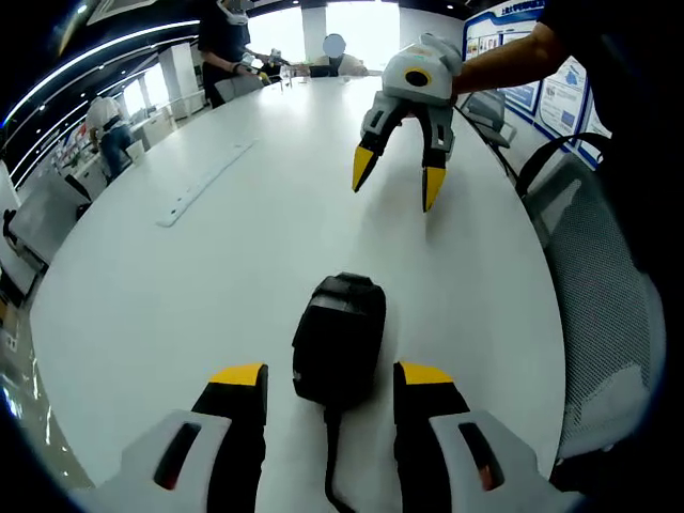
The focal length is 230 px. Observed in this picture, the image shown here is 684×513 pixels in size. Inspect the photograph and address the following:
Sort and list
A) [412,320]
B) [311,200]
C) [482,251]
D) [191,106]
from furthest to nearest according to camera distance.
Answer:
[191,106], [311,200], [482,251], [412,320]

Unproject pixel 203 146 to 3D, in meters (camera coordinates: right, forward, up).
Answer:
(-0.360, 0.470, 0.310)

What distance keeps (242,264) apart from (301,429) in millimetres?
173

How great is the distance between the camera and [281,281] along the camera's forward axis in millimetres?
216

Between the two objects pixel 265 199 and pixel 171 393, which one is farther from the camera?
pixel 265 199

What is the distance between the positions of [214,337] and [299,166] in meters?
0.295

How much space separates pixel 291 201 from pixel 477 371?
11.49 inches

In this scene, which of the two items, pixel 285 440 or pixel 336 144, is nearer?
pixel 285 440

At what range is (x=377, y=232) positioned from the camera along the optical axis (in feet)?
0.831

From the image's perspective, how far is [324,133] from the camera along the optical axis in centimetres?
45.0

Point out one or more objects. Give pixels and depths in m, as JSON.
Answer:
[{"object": "tape measure", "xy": [340, 337], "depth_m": 0.101}]

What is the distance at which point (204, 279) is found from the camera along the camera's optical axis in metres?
0.218

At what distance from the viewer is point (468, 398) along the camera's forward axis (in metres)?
0.141

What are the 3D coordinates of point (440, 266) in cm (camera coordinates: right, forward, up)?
(10.9, 22.3, -0.4)

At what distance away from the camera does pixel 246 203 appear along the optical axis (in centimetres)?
29.5

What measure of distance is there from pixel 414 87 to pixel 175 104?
19.078ft

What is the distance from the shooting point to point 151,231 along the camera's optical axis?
27.4 centimetres

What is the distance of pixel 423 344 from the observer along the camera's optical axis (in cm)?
17.4
